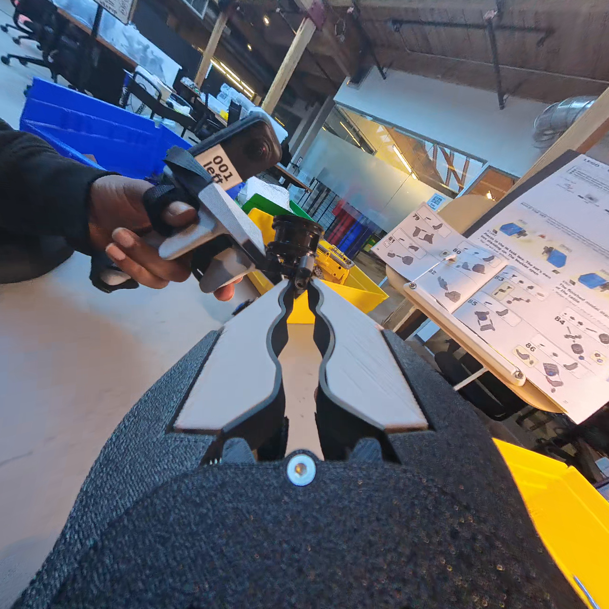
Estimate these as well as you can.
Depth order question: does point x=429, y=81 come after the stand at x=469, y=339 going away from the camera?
yes

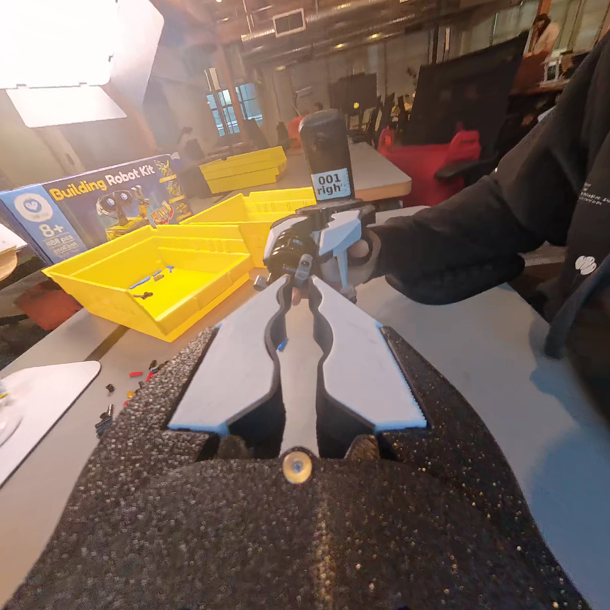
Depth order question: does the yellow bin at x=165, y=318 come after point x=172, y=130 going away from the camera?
no

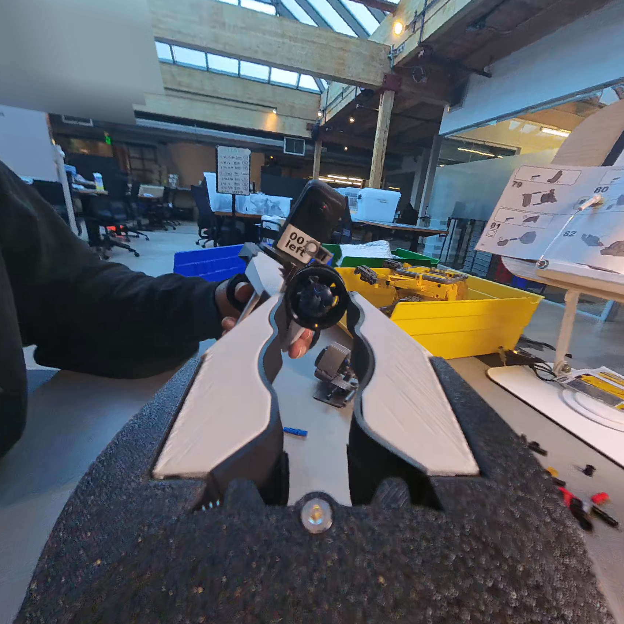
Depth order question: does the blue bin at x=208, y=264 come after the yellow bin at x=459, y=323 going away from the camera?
yes

